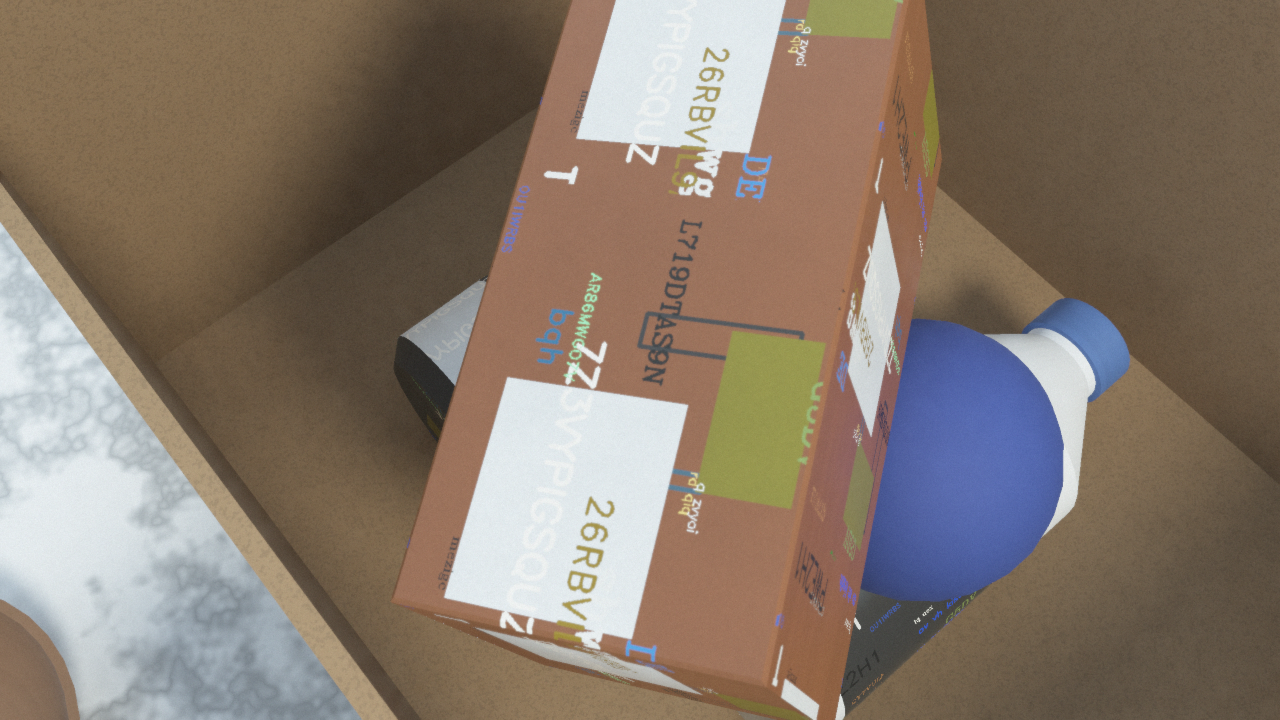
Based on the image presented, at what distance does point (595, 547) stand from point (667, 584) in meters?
0.013

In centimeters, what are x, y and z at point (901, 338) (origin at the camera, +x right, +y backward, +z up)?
(5.5, -26.8, 0.5)

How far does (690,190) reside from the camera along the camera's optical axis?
0.217m

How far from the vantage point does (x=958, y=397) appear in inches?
10.70

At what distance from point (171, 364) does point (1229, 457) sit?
0.349 metres

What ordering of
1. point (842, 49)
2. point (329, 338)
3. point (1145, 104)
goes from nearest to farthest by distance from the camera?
point (842, 49)
point (1145, 104)
point (329, 338)

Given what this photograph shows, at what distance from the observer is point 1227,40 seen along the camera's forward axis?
0.314 metres

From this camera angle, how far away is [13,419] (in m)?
0.423

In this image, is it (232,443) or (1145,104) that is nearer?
(1145,104)

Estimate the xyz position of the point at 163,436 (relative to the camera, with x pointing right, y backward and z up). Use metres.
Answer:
(-0.088, -0.234, -0.014)

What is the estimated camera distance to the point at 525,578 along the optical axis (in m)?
0.200

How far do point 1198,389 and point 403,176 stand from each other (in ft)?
0.904

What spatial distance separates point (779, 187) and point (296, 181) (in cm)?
24.1

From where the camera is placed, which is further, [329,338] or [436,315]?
[329,338]

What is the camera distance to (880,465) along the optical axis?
26.4cm

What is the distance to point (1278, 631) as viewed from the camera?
382mm

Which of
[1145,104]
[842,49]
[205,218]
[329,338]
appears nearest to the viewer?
[842,49]

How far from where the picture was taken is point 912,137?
24.5 centimetres

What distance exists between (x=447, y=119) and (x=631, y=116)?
0.229 metres

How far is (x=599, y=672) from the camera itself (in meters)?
0.249

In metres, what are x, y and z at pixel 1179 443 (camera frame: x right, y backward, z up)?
(0.174, -0.410, -0.027)
